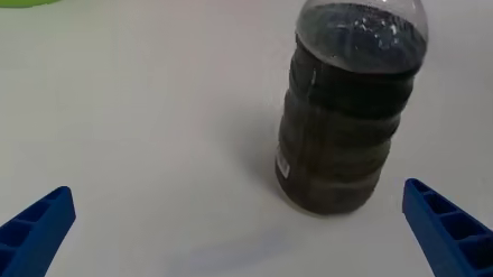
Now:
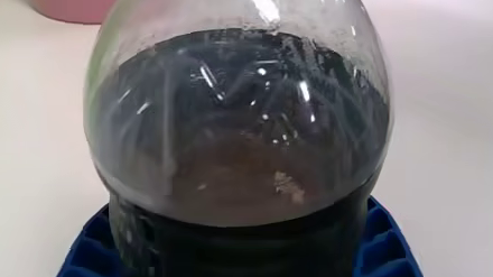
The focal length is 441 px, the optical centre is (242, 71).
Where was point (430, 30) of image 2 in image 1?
[466, 3]
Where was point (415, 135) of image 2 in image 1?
[443, 77]
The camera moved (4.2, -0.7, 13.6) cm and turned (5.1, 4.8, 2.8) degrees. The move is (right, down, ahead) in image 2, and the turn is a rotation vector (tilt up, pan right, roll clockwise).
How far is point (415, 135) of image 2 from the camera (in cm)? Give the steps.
Match in image 1: (443, 77)
Lens distortion: small
Corrected for the turn = (443, 77) rotated by (-5.1, -4.8, -2.8) degrees = (402, 107)
Parallax in y = 107 − 135 = -28 px
Pixels from centre = 107 − 71 = 36 px
Depth = (focal length × move down − pixels from centre × move ahead) / parallax = (441 × (-0.7) − 36 × 13.6) / (-28) = (-308.7 − 489.6) / (-28) = -798.3 / (-28) = 28.5 cm
